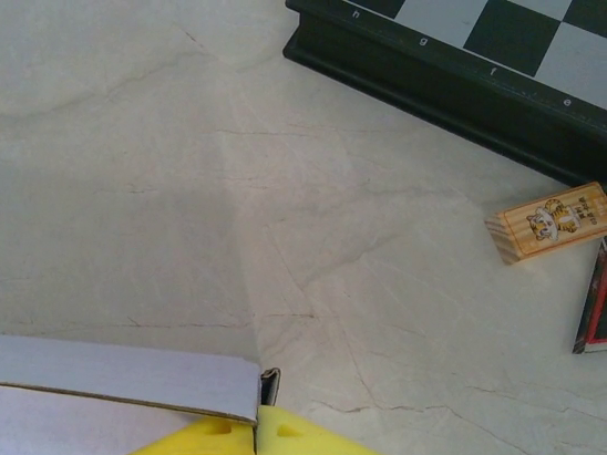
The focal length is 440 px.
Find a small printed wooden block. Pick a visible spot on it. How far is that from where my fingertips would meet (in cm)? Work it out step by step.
Where the fingertips would meet: at (254, 431), depth ~ 9.3 cm
Small printed wooden block: at (566, 218), depth ~ 23.2 cm
Forward = object depth - fingertip depth = 23.2 - 9.3 = 13.9 cm
Right of the fingertips ~ 17.0 cm
Down from the fingertips ~ -6.1 cm
Distance = sqrt(forward**2 + right**2 + down**2) = sqrt(13.9**2 + 17.0**2 + (-6.1)**2) = 22.8 cm
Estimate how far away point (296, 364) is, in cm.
23.3
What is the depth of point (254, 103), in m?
0.274
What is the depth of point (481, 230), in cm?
24.7
